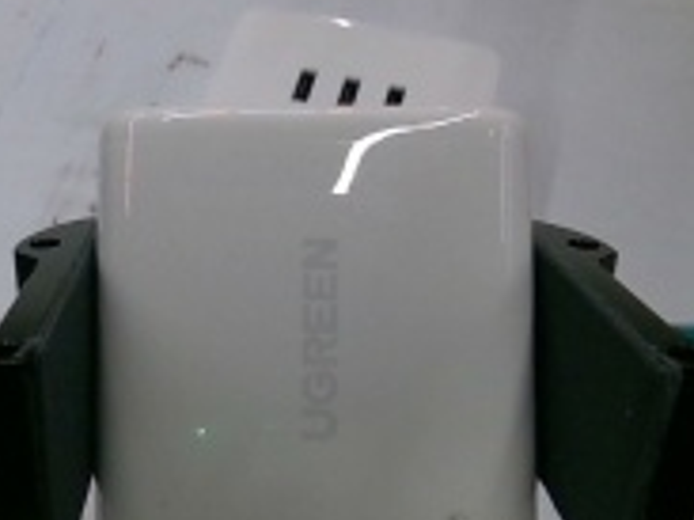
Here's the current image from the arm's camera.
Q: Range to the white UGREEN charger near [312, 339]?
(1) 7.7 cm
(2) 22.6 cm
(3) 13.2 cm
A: 1
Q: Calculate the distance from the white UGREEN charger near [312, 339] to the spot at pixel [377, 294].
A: 0.7 cm.
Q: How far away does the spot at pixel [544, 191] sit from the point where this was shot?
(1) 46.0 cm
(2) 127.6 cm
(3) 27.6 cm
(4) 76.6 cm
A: 3
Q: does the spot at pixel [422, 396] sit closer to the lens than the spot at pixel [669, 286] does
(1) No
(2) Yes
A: 2
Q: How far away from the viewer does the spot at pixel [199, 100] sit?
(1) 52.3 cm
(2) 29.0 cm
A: 2
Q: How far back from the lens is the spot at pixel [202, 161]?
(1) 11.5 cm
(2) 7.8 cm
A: 2
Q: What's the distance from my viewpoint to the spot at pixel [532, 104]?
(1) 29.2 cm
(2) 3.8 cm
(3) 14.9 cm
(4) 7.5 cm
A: 1
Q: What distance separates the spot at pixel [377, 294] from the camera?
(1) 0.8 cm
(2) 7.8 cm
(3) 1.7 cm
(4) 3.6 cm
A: 2
